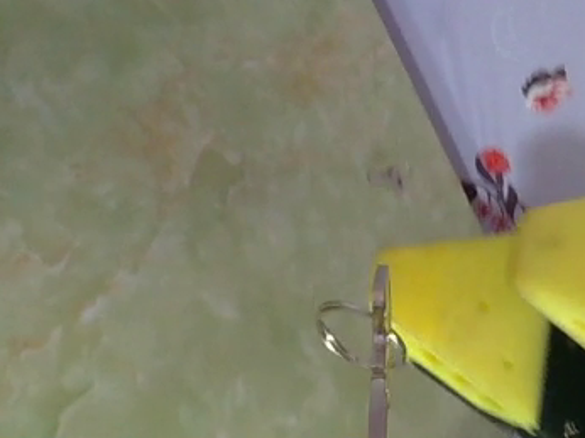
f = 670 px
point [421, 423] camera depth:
17 in
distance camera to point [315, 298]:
16 in
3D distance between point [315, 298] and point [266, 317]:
2 in
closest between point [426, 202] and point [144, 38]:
Point [144, 38]
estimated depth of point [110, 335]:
12 in
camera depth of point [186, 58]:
16 in
